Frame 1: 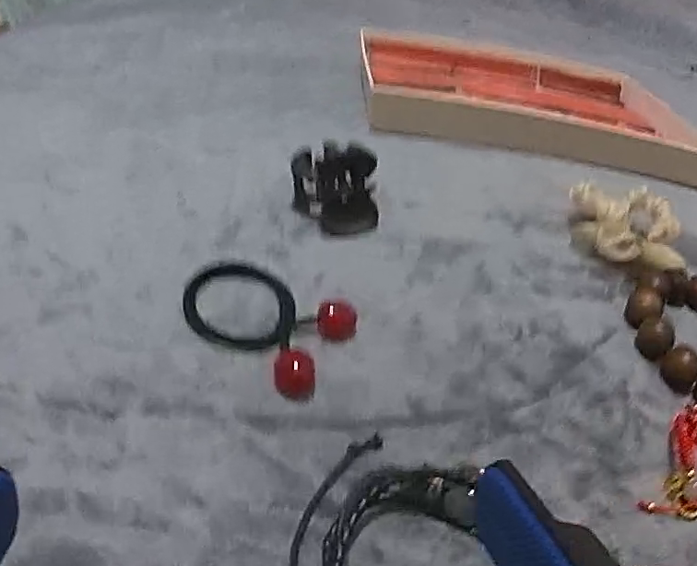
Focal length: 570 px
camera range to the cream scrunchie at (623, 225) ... 28.4 centimeters
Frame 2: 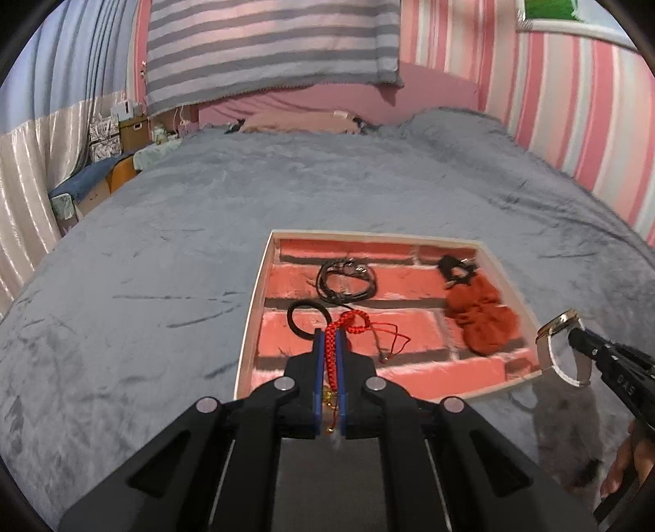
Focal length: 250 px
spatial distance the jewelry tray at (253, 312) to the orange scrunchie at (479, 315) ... 24.2 centimeters
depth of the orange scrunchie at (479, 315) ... 24.3 centimeters
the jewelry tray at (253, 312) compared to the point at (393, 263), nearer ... The jewelry tray at (253, 312)
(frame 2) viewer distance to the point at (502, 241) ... 43.9 centimeters
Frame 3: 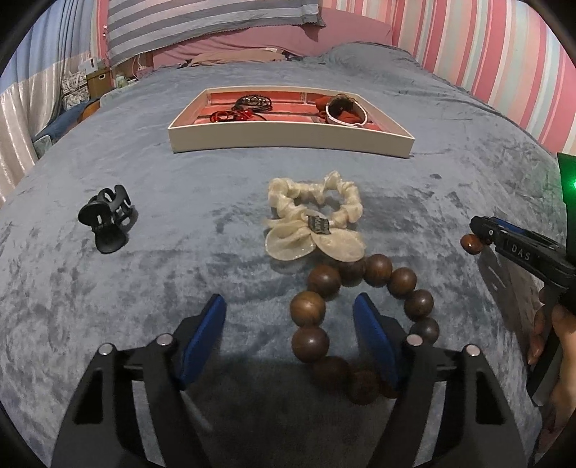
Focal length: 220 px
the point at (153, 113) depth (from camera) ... 36.9 centimeters
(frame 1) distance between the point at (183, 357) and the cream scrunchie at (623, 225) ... 23.5 centimeters
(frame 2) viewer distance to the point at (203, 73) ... 110.2 centimeters
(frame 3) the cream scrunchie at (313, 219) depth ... 13.9 centimeters
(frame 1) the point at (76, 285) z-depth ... 23.9 centimeters
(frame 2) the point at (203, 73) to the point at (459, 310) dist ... 181.9 centimeters
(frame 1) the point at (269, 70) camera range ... 54.8 centimeters
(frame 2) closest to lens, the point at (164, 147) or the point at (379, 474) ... The point at (379, 474)
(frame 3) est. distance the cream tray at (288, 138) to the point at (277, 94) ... 23.7 centimeters
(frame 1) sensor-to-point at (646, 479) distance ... 18.3 centimeters
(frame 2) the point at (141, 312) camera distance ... 24.7 centimeters
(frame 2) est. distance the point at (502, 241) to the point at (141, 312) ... 63.8 centimeters
